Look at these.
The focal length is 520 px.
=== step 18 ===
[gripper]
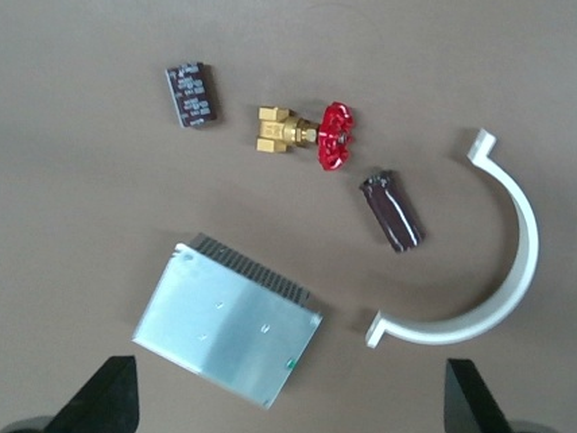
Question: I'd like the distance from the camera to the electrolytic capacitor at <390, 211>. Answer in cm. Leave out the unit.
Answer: 40.8

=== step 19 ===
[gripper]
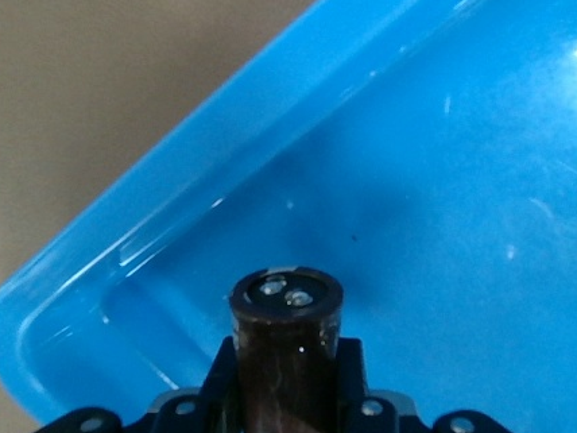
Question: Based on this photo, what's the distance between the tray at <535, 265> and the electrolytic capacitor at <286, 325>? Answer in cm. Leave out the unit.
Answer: 8.0

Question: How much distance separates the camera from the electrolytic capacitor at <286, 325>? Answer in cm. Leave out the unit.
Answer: 12.2

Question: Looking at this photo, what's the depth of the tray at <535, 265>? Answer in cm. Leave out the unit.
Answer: 15.1

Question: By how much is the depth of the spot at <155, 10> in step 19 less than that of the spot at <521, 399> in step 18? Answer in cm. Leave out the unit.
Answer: 31.7

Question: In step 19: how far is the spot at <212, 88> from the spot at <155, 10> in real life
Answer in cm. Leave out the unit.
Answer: 2.6

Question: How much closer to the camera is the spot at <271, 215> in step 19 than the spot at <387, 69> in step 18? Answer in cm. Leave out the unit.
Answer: 24.2

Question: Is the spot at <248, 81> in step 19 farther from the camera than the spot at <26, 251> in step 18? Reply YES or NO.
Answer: NO

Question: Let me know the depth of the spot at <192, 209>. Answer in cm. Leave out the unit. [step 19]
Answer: 16.2

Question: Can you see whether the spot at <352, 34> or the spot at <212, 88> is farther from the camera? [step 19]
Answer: spot at <212, 88>

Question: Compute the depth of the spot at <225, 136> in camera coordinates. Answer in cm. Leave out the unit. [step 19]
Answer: 11.9

